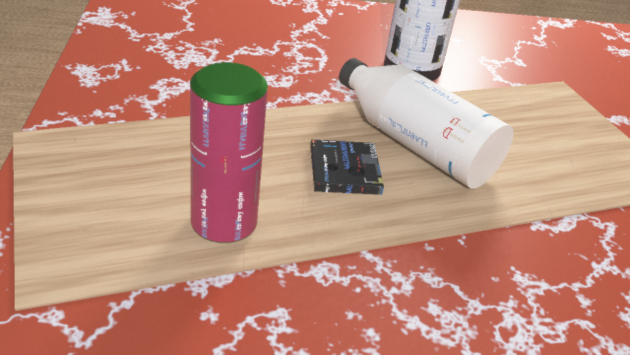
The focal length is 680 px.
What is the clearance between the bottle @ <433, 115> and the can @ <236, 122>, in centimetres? 16
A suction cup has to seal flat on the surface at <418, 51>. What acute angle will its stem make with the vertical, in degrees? 90
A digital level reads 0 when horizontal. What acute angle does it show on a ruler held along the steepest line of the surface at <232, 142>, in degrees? 90
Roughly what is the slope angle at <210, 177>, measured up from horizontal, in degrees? 90
